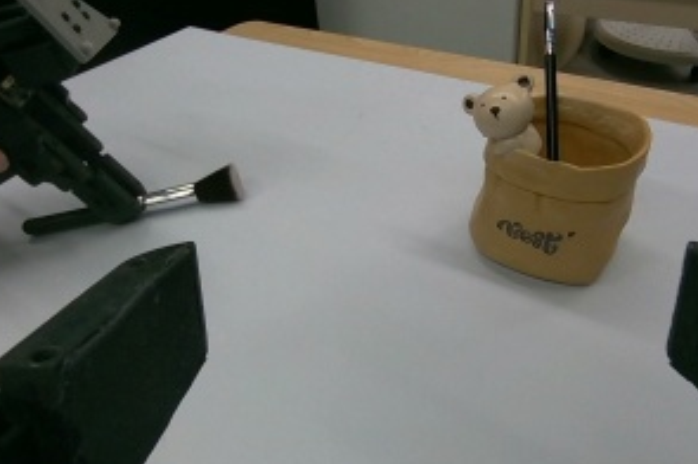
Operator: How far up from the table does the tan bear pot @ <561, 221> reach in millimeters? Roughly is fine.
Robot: 75 millimetres
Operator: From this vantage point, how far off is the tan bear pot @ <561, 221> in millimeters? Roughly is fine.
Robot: 246 millimetres
